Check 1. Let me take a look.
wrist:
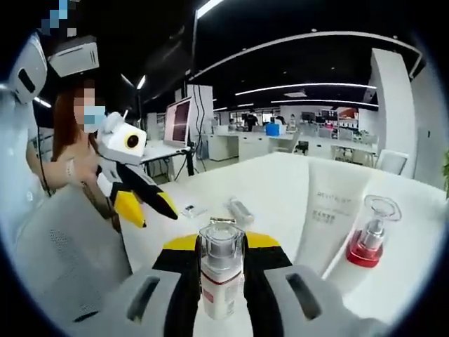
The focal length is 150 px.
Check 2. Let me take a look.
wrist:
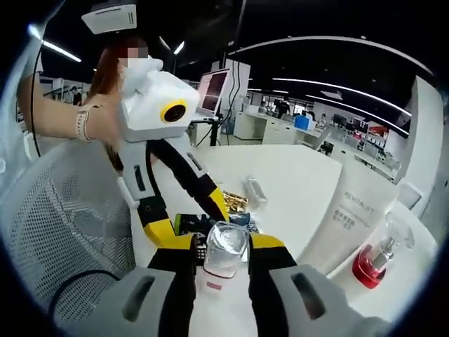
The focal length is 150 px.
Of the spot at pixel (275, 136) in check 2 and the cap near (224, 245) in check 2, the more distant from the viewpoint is the spot at pixel (275, 136) in check 2.
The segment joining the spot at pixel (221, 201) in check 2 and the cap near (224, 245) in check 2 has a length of 9 cm.
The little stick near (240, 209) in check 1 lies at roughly 34 cm from the camera.
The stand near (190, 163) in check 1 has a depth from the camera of 84 cm.
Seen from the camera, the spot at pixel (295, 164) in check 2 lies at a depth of 61 cm.
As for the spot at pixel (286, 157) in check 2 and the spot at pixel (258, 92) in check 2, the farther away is the spot at pixel (258, 92) in check 2.
